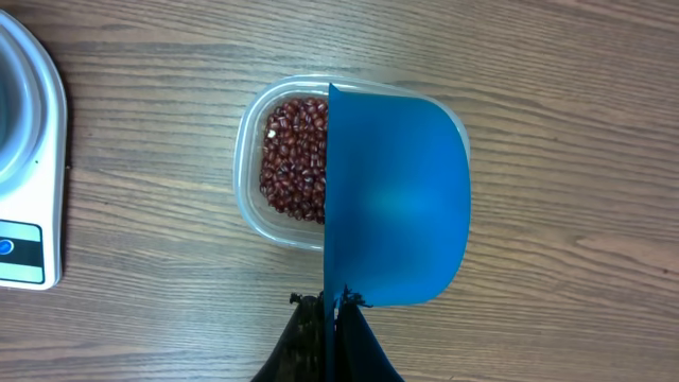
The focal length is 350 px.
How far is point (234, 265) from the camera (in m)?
0.314
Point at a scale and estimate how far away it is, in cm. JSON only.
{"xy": [32, 86], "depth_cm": 24.3}
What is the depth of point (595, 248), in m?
0.348
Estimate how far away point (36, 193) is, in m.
0.266
